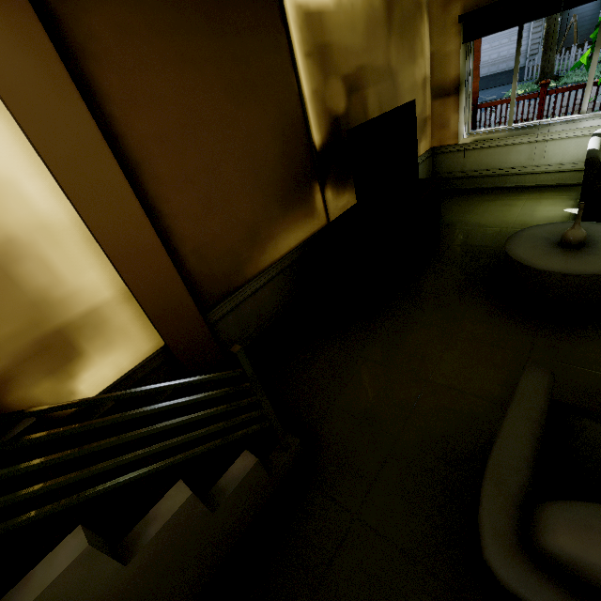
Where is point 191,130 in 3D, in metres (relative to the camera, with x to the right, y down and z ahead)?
(-0.70, -1.10, 1.93)

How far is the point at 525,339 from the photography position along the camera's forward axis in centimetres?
220

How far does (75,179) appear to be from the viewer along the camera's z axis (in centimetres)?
151

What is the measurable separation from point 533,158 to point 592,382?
11.9ft

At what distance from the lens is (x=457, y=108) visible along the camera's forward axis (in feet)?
14.1

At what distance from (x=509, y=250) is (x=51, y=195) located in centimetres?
318

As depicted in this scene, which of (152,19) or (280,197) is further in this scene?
(280,197)

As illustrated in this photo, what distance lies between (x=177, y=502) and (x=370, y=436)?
45.8 inches

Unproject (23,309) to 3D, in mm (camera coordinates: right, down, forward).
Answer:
(-1374, 44, 1488)

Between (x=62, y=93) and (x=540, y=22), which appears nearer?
(x=62, y=93)

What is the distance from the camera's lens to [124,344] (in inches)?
73.9

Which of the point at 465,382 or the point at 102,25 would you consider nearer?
the point at 102,25

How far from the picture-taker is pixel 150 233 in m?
1.82

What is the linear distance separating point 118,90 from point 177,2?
0.66m

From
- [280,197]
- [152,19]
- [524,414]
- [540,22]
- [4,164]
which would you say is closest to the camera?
[524,414]

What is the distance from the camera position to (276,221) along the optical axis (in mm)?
2631

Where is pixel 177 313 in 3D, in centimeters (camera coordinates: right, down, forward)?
(-84, 9, 205)

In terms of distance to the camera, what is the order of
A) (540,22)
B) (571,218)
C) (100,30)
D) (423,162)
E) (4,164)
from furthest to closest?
(540,22) → (423,162) → (571,218) → (100,30) → (4,164)

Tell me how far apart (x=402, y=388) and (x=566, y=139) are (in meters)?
4.10

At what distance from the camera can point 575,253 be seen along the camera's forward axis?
229cm

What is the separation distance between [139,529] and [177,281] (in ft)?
4.37

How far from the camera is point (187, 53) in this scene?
1.83 m

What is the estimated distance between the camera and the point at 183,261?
2.06 metres
